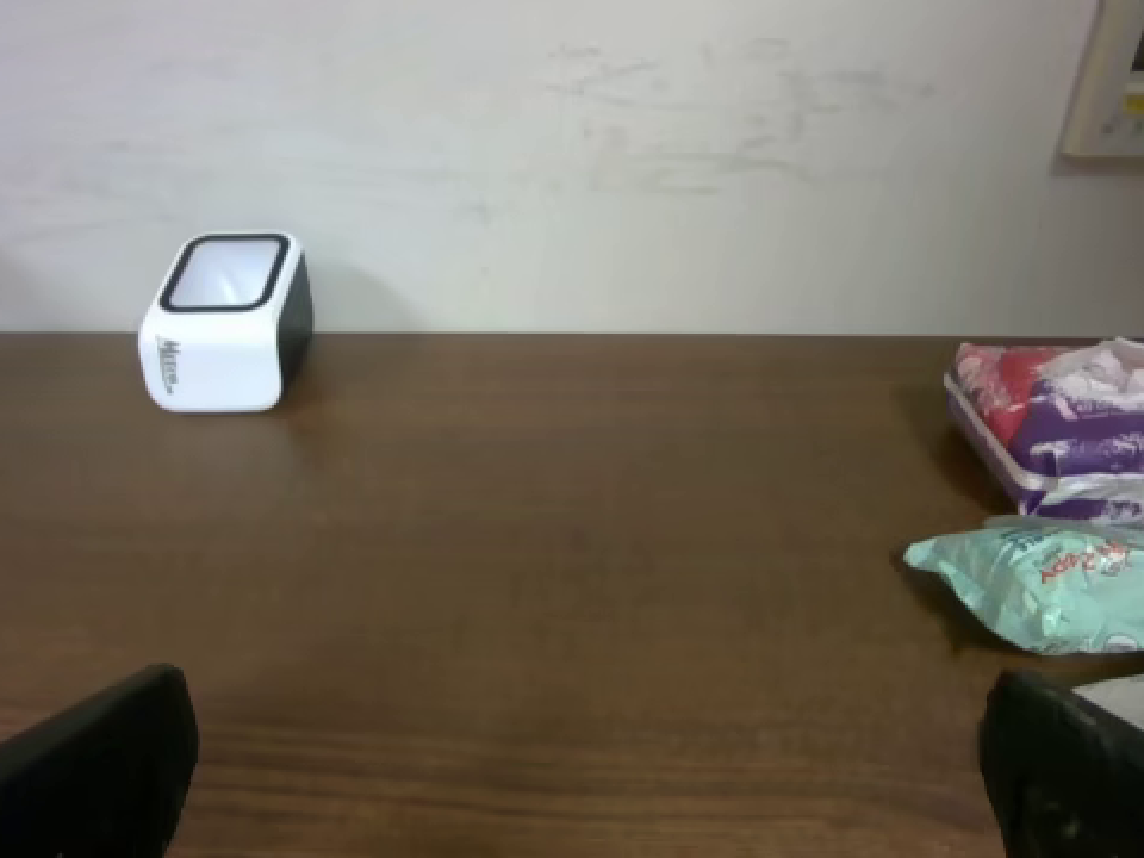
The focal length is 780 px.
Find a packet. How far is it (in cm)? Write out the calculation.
Position in the image: (1078, 587)
Opposite edges: (1104, 527), (1104, 651)
Apparent size = 651 - 527 = 124 px
Actual size ≈ 5.0 cm
Distance = focal length × actual size / apparent size = 780 × 5.0 / 124 = 31.5 cm
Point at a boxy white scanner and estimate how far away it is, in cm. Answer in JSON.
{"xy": [227, 330], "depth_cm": 49.7}
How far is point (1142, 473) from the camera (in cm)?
38.0
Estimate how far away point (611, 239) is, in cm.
60.0
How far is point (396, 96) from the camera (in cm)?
55.3
